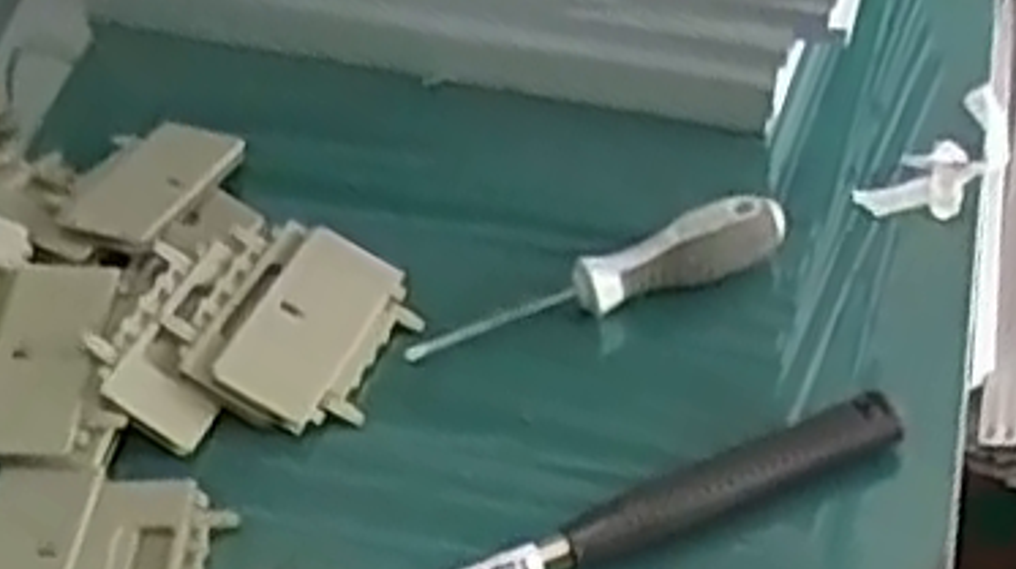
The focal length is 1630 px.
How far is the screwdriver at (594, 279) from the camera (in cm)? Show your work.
Edge pixels: (410, 363), (784, 212)
True span across the view ≈ 15.9 cm
Span in the image = √((784 − 410)² + (363 − 212)²) = 403 px
Depth = focal length × true span ÷ span in the image = 1630 × 15.9 ÷ 403 = 64.3 cm
